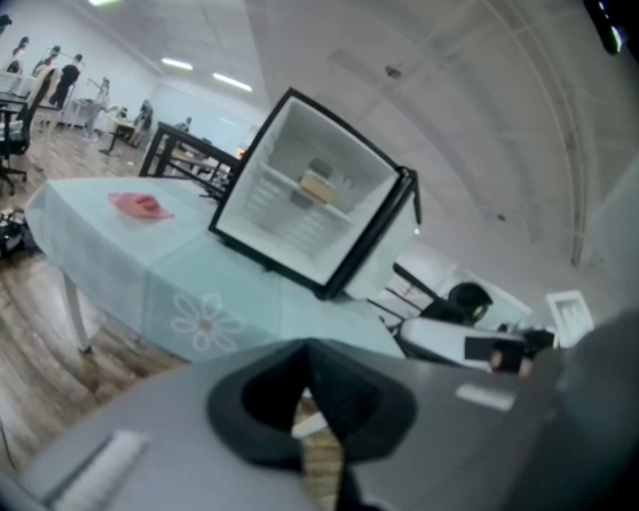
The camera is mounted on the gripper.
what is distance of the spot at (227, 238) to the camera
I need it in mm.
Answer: Its depth is about 444mm.
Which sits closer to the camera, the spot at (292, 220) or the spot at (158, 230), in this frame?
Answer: The spot at (158, 230), it seems.
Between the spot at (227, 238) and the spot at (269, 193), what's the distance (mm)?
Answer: ~262mm
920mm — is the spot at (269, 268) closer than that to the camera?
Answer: yes
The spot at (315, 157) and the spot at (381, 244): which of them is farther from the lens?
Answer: The spot at (315, 157) is further.
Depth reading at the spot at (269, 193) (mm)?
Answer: Approximately 609mm.
